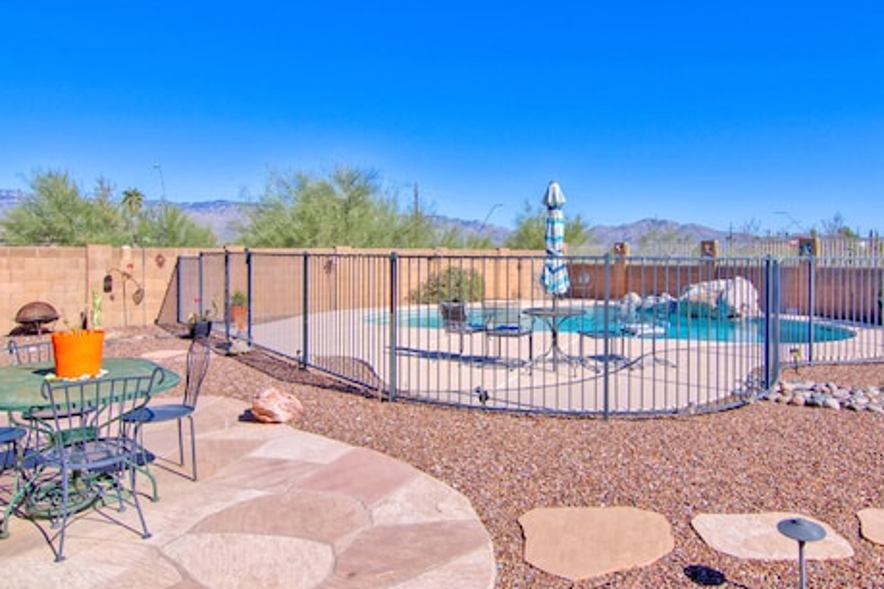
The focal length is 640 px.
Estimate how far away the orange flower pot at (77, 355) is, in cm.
362.5
